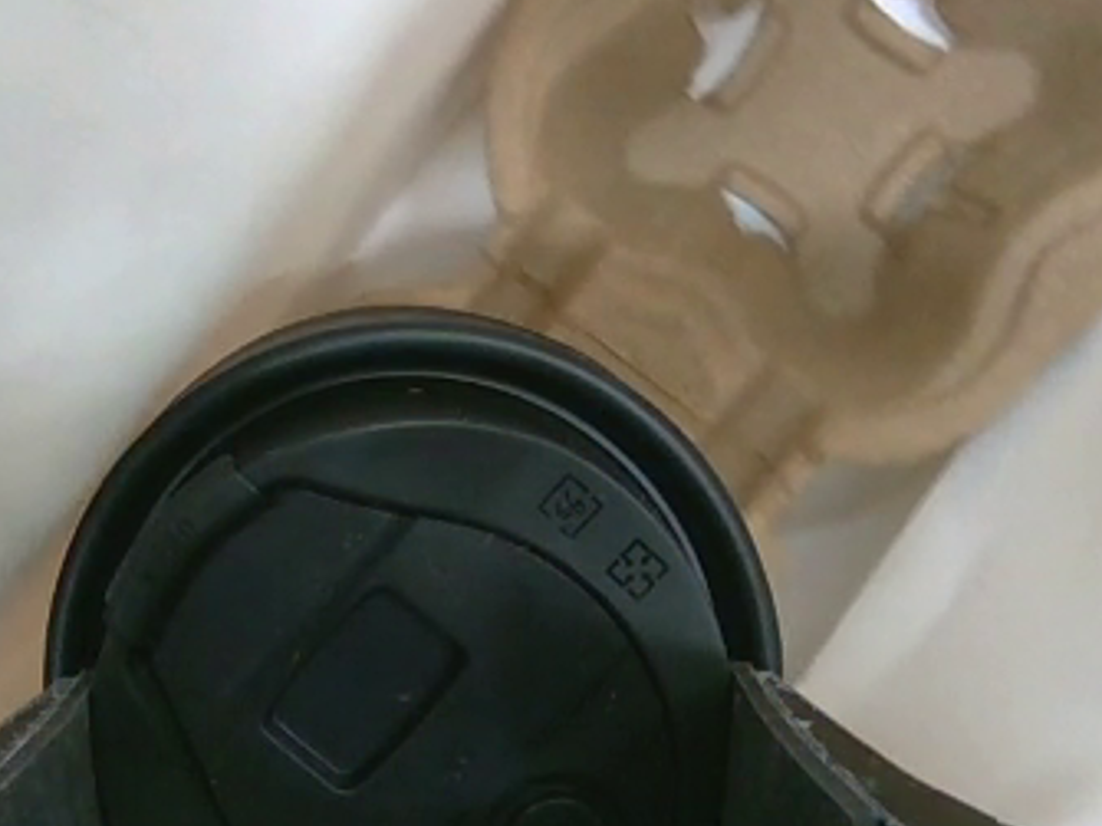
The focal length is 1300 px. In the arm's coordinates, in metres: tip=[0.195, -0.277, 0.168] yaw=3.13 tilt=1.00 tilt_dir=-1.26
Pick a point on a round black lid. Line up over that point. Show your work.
Round black lid: at (412, 603)
Going straight down, the gripper lands at: (422, 705)
Gap right in the image ≈ 0.004 m
Gap up in the image ≈ 0.011 m
Image right, in the arm's axes = (cos(yaw), sin(yaw)) = (cos(3.13), sin(3.13)) = (-1.000, 0.012)
Image up, in the arm's axes = (-sin(yaw), cos(yaw)) = (-0.012, -1.000)
Move = gap right × image right + gap up × image up = 0.004 × (-1.000, 0.012) + 0.011 × (-0.012, -1.000) = (-0.004, -0.011) m
New position = tip + move = (0.195, -0.277) + (-0.004, -0.011) = (0.191, -0.288) m
Distance to move = √((-0.004)² + (-0.011)²) = 0.012 m
Lined up before moving (within 0.02 m)? 0.012 < 0.02, so yes
